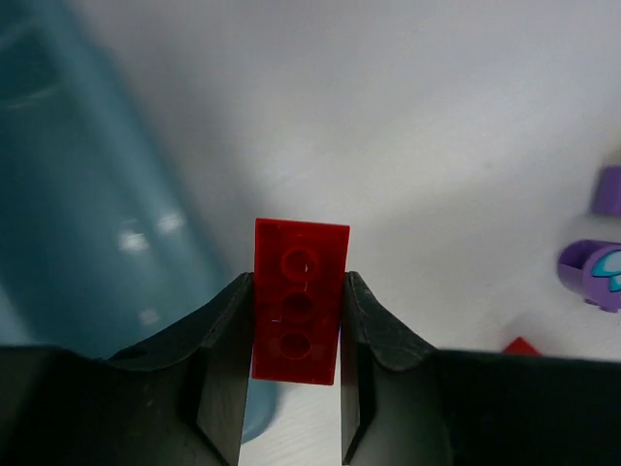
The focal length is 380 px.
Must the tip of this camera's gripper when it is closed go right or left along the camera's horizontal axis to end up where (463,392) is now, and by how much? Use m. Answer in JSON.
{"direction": "right", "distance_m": 0.020}

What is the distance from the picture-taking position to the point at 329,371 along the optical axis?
13.7cm

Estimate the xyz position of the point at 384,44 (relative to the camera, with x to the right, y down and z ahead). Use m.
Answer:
(0.054, -0.134, 0.259)

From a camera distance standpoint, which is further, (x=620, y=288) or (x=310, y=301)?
(x=620, y=288)

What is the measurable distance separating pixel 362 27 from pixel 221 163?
13.7 cm

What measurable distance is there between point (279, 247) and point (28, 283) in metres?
0.208

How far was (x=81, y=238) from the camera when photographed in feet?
0.919

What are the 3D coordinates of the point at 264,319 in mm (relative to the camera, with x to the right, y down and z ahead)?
(-15, 28, 132)

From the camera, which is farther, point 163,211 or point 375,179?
point 375,179

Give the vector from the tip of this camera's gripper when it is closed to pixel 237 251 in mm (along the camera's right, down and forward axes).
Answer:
(-47, -7, 138)

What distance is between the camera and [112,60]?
11.10 inches

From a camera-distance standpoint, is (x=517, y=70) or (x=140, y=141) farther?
(x=517, y=70)

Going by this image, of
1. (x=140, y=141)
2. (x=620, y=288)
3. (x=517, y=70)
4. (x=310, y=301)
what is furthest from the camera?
(x=517, y=70)

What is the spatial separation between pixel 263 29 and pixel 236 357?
242mm

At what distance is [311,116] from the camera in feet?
0.886

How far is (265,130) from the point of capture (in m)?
0.275

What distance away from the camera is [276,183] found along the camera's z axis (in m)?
0.278

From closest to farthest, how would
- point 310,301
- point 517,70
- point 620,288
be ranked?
point 310,301 < point 620,288 < point 517,70

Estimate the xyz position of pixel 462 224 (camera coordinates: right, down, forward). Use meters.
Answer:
(0.110, -0.010, 0.267)

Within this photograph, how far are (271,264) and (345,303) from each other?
0.093ft

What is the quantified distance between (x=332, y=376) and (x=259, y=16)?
0.814 ft

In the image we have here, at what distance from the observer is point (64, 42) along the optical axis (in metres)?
0.191

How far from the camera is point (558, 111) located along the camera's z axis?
25.1cm

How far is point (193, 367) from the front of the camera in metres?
0.071

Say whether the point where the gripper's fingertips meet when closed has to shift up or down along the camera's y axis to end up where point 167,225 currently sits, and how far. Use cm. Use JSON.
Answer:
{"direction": "up", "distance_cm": 2.4}

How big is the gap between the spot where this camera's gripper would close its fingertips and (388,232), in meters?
0.141

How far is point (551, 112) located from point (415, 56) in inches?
3.88
